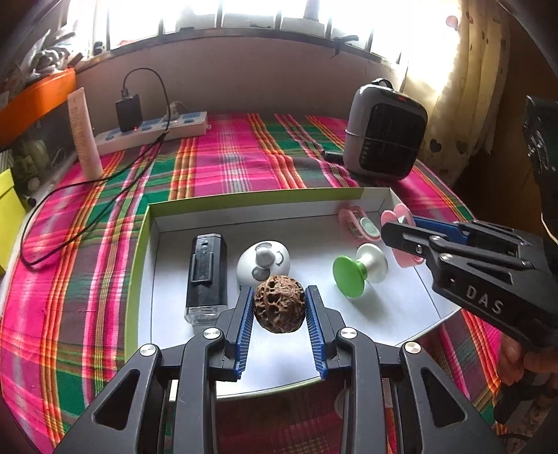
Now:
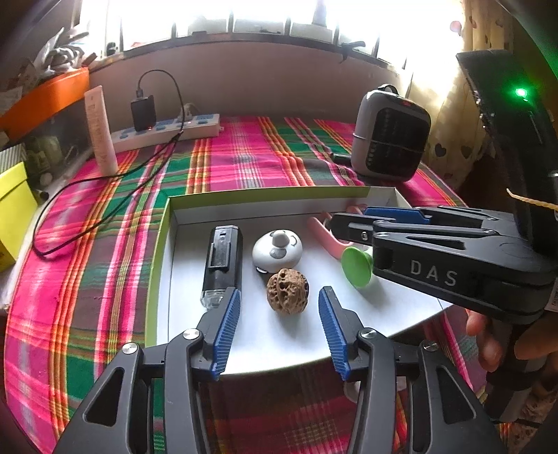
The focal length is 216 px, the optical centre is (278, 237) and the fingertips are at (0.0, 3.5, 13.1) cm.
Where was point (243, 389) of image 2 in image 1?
[230, 410]
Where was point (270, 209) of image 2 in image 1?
[257, 214]
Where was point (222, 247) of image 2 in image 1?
[204, 258]
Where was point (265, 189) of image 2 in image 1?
[252, 193]
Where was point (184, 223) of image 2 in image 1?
[166, 230]
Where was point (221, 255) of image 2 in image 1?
[204, 267]
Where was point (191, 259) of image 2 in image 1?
[173, 270]
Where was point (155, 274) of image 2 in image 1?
[134, 287]
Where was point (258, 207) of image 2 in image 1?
[244, 213]
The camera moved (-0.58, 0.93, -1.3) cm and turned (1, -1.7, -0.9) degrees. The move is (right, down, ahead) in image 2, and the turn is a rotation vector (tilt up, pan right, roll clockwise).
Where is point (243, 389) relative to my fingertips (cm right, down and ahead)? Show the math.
Same point in image 1: (230, 410)
Lens distortion: too large to triangulate
Depth by eye: about 11.1 cm
Right of the camera: about -2.2 cm
Down from the camera: about 9.6 cm
Offset = (right, down, depth) - fingertips = (-2.2, 9.6, 11.1) - (0.0, 3.5, 13.1) = (-2.2, 6.1, -2.0) cm
Would closing now pinch that exact spot? no
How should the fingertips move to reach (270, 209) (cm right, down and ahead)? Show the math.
Same point in image 1: (257, 214)
Lens distortion: small
With the camera's turn undone = (257, 214) rotated by (-1, 1.7, 0.9) degrees = (264, 218)
Shift in y = 218 - 209 = 9 px, too small to triangulate
Depth by eye: about 20.6 cm
Right of the camera = (x - centre x) * depth / focal length = (270 - 278) * 20.6 / 216 = -0.8 cm
Down from the camera = (y - centre y) * depth / focal length = (209 - 237) * 20.6 / 216 = -2.7 cm
Offset = (right, down, depth) - fingertips = (-0.8, -2.7, 20.6) - (0.0, 3.5, 13.1) = (-0.8, -6.2, 7.5) cm
Would closing now pinch that exact spot? no
